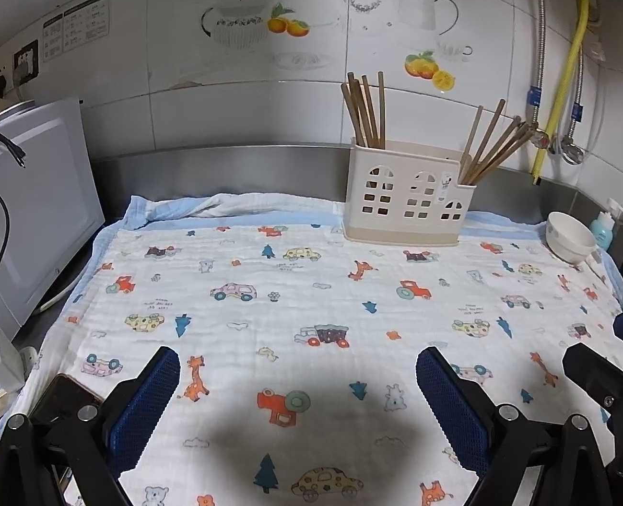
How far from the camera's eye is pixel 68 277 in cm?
33.2

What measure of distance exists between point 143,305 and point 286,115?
1.187 ft

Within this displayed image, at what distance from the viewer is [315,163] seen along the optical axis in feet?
1.56

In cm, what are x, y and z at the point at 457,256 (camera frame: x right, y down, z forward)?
(22.8, 0.3, 42.1)

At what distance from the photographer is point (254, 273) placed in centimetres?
36.4

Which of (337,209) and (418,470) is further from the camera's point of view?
(337,209)

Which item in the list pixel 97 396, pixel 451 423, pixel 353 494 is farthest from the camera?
pixel 97 396

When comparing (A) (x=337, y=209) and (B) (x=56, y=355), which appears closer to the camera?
(B) (x=56, y=355)

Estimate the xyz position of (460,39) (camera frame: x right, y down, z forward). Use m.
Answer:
(0.268, -0.383, 0.373)

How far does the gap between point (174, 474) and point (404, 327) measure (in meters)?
0.26

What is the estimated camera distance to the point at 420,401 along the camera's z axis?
228 millimetres

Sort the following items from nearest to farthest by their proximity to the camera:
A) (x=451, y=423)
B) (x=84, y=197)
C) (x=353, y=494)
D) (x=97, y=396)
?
(x=451, y=423)
(x=353, y=494)
(x=97, y=396)
(x=84, y=197)

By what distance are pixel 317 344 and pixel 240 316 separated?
87 millimetres

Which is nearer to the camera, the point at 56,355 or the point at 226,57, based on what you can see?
the point at 56,355

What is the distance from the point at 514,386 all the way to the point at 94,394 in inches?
16.52

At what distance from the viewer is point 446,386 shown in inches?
3.31

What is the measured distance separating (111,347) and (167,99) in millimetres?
401

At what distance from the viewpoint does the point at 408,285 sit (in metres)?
0.36

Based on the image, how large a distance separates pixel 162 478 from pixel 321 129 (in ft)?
1.68

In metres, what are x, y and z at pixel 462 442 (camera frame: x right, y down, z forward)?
(0.046, 0.056, 0.067)

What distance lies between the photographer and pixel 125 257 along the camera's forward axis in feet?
1.23

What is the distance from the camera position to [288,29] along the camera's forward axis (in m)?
0.37

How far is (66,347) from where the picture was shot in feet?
0.74
